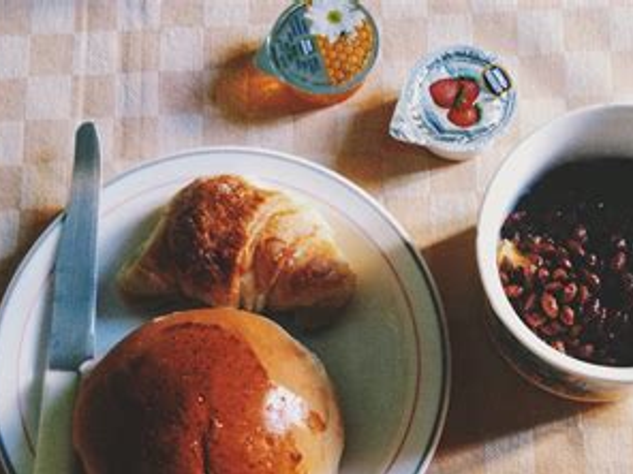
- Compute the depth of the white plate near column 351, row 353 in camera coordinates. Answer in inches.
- 28.7 inches
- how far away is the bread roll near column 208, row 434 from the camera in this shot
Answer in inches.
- 26.4 inches
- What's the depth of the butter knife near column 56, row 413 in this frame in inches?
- 27.7 inches
